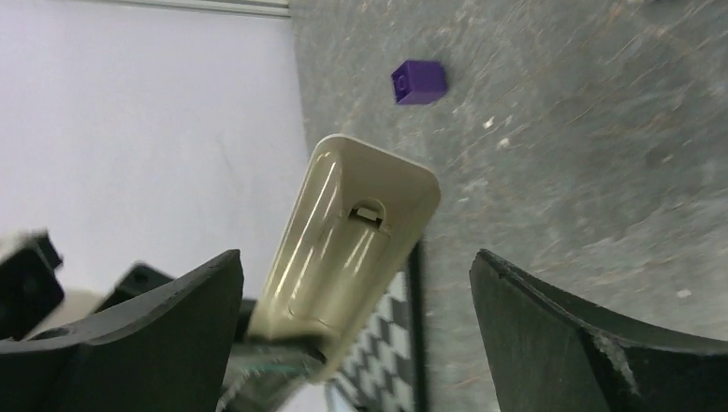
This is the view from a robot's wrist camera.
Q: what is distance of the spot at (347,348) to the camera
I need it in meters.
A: Close to 0.179 m.
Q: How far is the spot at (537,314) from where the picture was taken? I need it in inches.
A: It's about 3.7 in away.
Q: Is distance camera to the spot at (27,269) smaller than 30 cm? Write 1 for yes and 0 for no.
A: 1
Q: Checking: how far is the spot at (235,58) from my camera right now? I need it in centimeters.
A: The depth is 82.4 cm.
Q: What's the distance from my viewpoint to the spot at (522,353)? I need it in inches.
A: 4.0 in.
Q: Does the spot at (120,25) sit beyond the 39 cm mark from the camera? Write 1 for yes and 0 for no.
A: 1
